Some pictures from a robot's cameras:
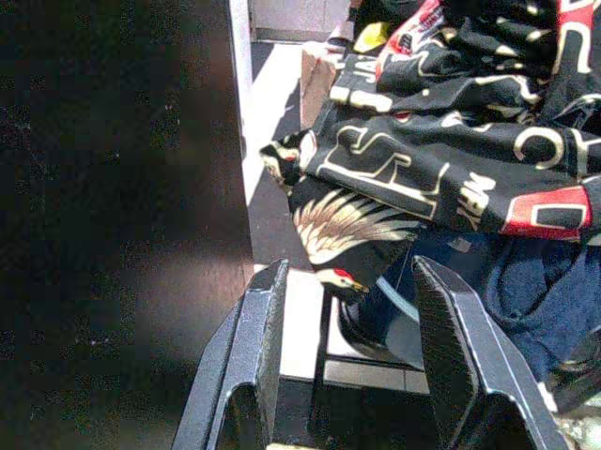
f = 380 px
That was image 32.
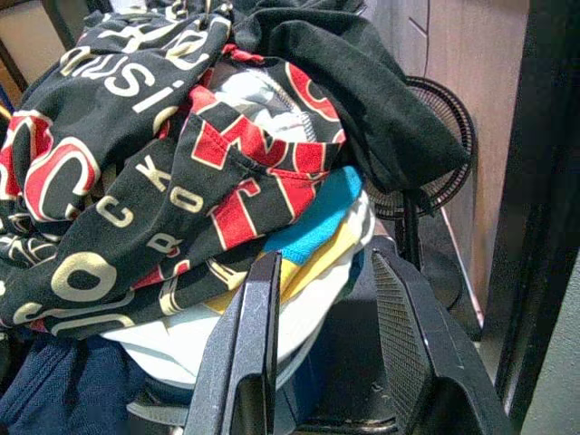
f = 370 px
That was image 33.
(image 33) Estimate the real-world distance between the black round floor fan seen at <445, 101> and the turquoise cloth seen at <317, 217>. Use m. 0.574
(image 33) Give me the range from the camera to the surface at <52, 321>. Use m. 0.212
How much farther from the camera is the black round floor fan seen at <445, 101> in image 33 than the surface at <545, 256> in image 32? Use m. 0.481
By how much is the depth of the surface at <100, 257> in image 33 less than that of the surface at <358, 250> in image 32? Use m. 0.083
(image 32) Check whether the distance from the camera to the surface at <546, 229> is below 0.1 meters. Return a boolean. false
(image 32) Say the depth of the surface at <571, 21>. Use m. 0.207
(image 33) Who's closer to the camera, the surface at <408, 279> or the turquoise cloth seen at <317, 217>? surface at <408, 279>
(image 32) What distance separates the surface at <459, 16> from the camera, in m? 0.267
